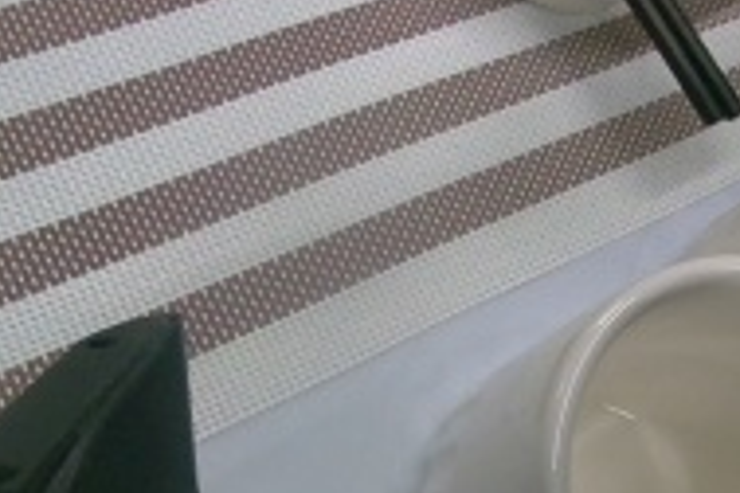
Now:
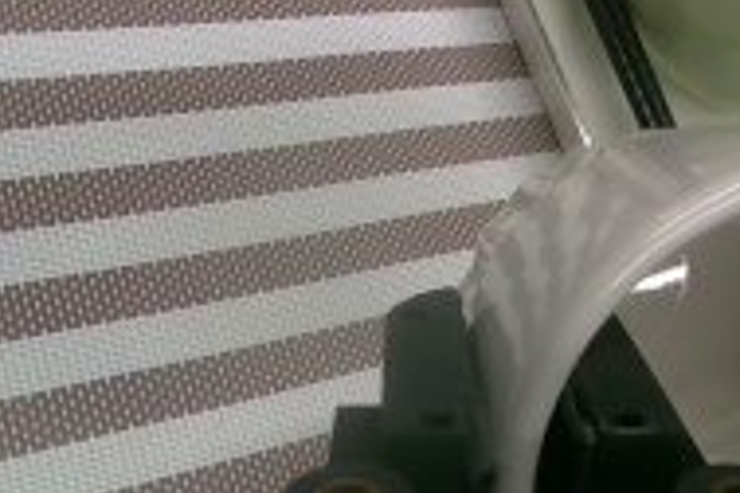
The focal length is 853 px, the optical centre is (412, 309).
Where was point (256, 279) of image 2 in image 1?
[108, 127]
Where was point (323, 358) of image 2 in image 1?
[201, 202]
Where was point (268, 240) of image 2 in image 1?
[116, 82]
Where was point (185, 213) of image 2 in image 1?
[12, 66]
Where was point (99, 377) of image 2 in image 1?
out of view
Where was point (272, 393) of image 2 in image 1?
[146, 249]
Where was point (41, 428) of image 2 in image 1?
out of view
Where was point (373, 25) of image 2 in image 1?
out of view
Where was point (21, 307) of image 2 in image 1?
out of view
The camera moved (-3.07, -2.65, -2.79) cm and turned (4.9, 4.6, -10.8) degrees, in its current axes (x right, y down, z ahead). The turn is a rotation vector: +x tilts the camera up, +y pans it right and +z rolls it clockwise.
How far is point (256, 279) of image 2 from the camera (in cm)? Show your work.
Match in image 1: (108, 127)
Lens distortion: small
Without the rotation = (108, 127) rotated by (-4.9, -4.6, 10.8) degrees = (69, 137)
Disparity in x = 69 - 256 = -187 px
Pixels from centre = 69 - 412 = -343 px
Depth = (focal length * move right - pixels from centre * move ahead) / disparity = (853 * (-3.07) - (-343) * (-2.79)) / (-187) = (-2618.71 - 956.97) / (-187) = -3575.68 / (-187) = 19.1 cm
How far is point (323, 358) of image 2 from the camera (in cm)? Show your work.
Match in image 1: (201, 202)
Lens distortion: small
Without the rotation = (201, 202) rotated by (-4.9, -4.6, 10.8) degrees = (147, 229)
Disparity in x = 147 - 323 = -176 px
Pixels from centre = 147 - 412 = -265 px
Depth = (focal length * move right - pixels from centre * move ahead) / disparity = (853 * (-3.07) - (-265) * (-2.79)) / (-176) = (-2618.71 - 739.35) / (-176) = -3358.06 / (-176) = 19.1 cm
